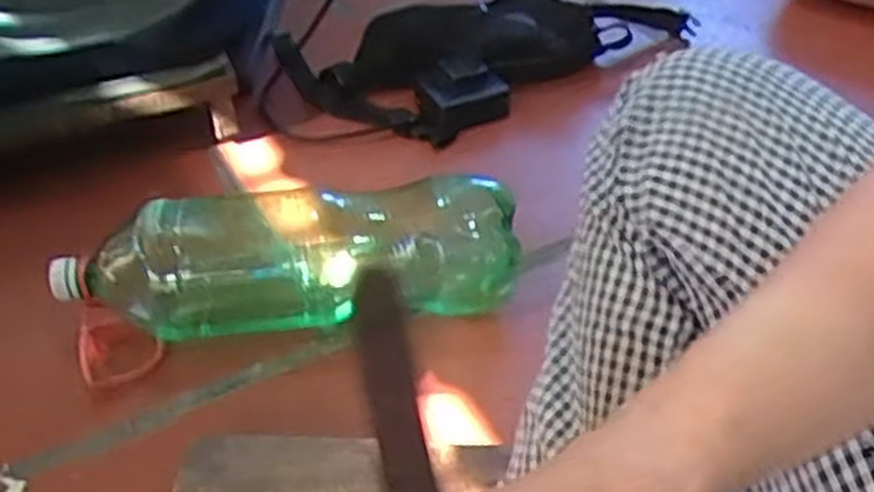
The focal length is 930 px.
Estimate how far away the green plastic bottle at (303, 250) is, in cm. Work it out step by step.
Edge pixels: (85, 276), (519, 241)
Physical size ≈ 32.4 cm
Apparent size = √((519 - 85)² + (276 - 241)²) = 435 px
Distance = focal length × physical size / apparent size = 930 × 32.4 / 435 = 69.3 cm
